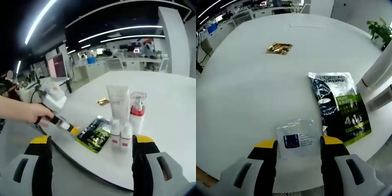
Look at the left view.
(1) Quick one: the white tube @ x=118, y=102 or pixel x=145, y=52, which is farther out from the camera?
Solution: Pixel x=145, y=52.
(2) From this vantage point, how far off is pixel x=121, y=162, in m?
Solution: 0.195 meters.
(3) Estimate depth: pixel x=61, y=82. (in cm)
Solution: 68.1 centimeters.
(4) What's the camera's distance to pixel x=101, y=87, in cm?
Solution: 75.0 centimeters.
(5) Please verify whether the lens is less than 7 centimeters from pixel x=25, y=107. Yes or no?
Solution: No.
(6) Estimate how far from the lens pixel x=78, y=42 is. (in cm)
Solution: 434.0 centimeters.
